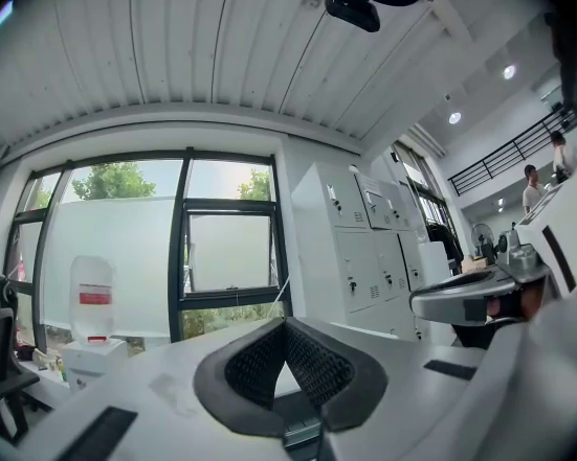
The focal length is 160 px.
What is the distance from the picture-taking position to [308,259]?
1028mm

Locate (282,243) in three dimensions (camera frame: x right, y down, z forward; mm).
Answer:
(-56, 113, 1421)

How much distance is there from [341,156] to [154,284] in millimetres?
2367

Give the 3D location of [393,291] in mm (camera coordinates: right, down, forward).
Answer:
(640, 360, 828)

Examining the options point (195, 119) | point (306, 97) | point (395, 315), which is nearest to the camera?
point (395, 315)

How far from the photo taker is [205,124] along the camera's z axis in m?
1.278

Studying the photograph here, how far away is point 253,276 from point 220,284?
30.4 cm

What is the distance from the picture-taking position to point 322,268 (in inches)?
34.47

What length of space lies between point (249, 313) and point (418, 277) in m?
1.369

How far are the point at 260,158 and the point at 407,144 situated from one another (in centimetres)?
508.1

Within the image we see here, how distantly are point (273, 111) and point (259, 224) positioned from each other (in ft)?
4.175

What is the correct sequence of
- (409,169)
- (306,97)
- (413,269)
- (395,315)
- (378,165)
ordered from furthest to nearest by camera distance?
1. (409,169)
2. (378,165)
3. (306,97)
4. (413,269)
5. (395,315)

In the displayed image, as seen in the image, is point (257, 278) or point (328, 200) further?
point (257, 278)

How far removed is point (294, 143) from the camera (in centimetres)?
161.0

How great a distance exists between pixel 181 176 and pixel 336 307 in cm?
162.3

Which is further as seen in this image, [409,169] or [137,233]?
[409,169]

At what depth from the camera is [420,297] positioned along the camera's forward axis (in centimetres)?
12.2

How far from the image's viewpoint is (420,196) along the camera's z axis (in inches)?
122.21

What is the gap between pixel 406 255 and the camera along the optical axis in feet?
3.221

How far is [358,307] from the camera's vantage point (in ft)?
2.314

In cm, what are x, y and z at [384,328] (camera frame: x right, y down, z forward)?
(54.7, 54.3, 71.9)

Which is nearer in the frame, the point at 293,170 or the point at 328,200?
the point at 328,200

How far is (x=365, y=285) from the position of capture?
2.508 ft
